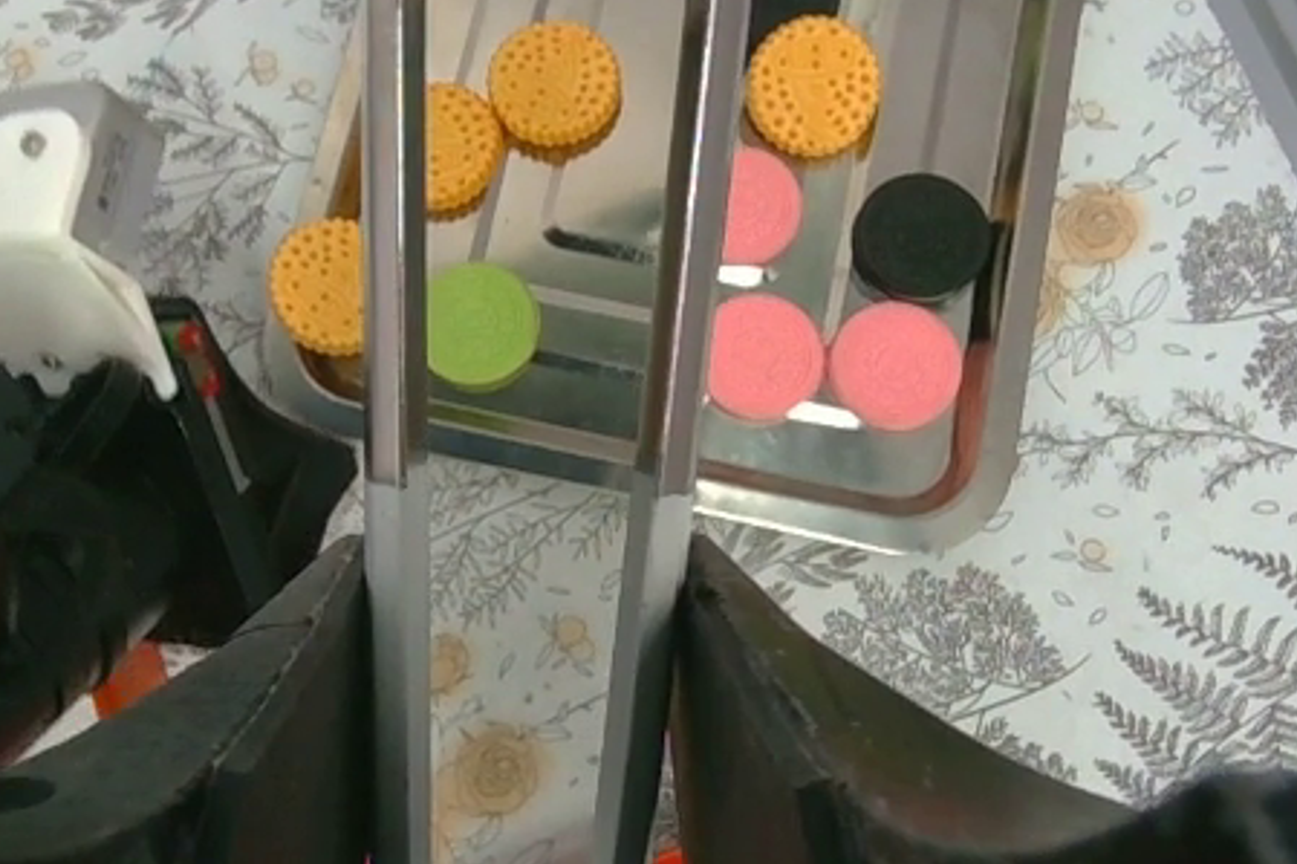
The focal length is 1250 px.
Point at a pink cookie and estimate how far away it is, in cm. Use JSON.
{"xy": [899, 353], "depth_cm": 42.7}
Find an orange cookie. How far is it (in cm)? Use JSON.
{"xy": [813, 65], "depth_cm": 44.1}
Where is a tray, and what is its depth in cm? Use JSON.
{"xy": [966, 18], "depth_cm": 46.2}
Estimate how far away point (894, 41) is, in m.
0.462
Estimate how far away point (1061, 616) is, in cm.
41.0
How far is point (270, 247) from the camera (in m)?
0.464
